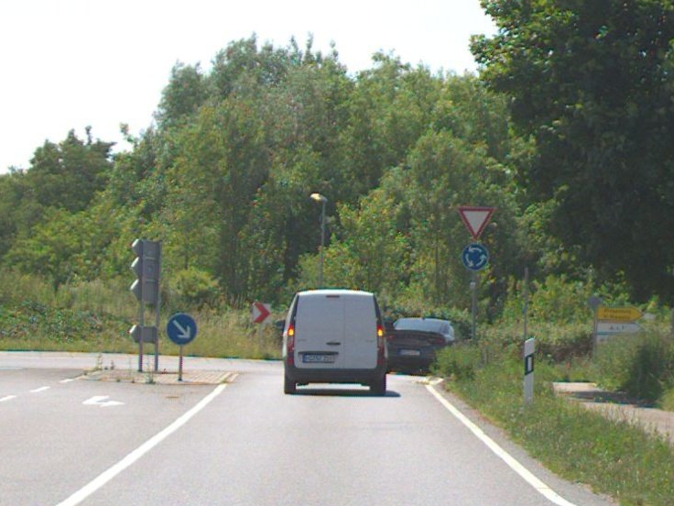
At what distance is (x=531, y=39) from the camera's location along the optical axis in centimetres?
6069

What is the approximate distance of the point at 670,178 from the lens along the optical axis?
56.1m

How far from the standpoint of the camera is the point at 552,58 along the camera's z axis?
57937 mm

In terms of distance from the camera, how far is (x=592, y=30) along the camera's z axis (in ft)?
187

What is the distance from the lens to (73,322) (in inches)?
3032

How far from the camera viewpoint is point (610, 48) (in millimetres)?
56711

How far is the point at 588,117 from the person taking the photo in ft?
183

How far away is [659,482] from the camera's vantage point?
24523mm
